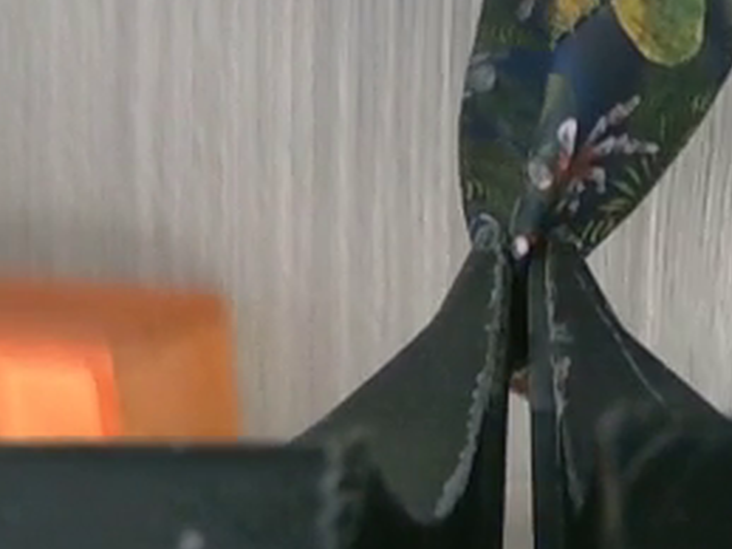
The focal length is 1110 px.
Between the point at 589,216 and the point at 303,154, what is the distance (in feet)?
0.56

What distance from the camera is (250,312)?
1.088 feet

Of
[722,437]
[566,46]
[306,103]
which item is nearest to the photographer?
[722,437]

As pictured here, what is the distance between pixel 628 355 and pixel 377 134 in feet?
0.66

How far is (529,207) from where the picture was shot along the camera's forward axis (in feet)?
0.47

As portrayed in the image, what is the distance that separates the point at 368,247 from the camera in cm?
30.7

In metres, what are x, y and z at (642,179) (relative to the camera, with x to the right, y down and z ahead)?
(0.038, -0.013, 0.149)

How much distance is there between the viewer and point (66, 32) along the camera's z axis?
0.34 m

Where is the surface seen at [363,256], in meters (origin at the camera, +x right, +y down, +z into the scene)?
(0.000, -0.005, 0.308)

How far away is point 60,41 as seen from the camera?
0.34 metres

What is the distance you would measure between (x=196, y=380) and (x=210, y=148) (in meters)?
0.06

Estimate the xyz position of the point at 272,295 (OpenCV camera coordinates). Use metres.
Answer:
(-0.025, 0.005, 0.326)

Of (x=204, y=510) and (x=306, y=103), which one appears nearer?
(x=204, y=510)

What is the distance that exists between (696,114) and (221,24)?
0.19 m

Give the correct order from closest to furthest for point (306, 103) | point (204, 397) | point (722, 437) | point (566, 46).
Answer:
1. point (722, 437)
2. point (566, 46)
3. point (306, 103)
4. point (204, 397)

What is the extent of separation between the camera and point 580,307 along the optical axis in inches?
4.60

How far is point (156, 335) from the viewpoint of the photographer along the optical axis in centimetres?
30.9

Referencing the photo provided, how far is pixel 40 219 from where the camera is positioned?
0.36 metres

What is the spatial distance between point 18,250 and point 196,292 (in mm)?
70

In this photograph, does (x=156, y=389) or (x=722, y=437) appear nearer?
(x=722, y=437)

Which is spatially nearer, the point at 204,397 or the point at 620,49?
the point at 620,49

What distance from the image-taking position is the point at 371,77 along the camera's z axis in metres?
0.29
